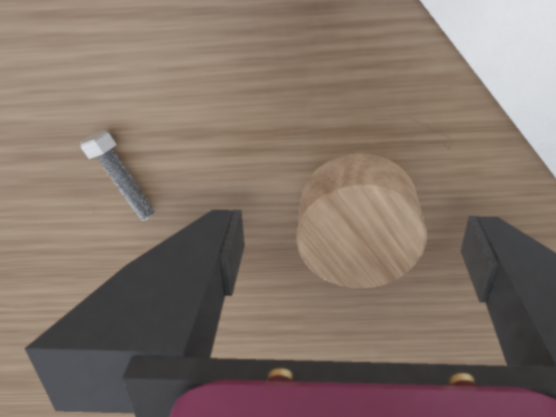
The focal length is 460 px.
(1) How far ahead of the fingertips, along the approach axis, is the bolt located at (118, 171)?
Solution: 0.7 inches
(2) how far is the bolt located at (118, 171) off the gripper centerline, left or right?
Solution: Left by 3.1 inches
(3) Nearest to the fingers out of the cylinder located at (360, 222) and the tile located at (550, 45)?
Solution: The cylinder
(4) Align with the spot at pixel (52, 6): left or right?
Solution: Left
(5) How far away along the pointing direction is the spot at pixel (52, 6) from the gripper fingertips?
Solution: 1.0 inches
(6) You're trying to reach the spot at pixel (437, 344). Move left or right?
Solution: Right
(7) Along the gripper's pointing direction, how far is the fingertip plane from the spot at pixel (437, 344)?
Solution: 0.9 inches
